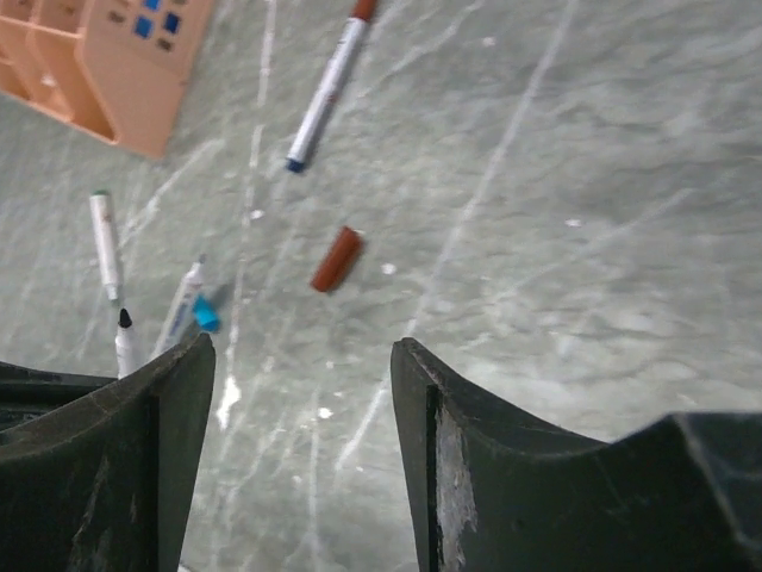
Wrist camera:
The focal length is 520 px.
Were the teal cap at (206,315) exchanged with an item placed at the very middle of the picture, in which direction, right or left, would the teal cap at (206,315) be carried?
right
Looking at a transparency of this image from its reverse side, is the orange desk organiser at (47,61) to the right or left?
right
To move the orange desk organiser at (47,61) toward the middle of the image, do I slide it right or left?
right
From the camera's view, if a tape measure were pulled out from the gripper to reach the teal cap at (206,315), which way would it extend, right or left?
left
